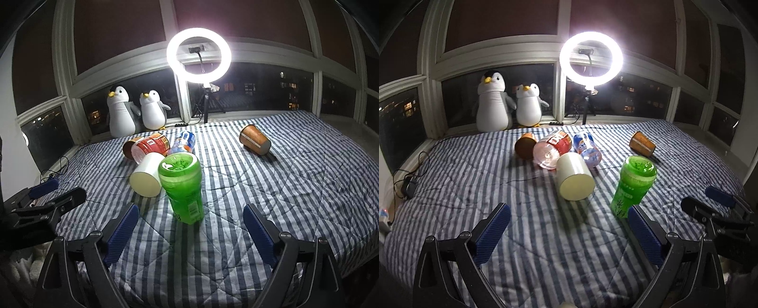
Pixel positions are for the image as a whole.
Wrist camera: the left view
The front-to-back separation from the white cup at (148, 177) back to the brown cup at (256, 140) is 8.5cm.
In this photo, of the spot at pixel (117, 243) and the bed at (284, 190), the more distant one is the bed at (284, 190).
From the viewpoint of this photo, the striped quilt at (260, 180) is 31.9cm away.
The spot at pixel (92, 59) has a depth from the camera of 53.8cm.
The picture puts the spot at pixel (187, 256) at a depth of 20.3cm.
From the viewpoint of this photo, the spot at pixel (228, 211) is 26.4cm away.
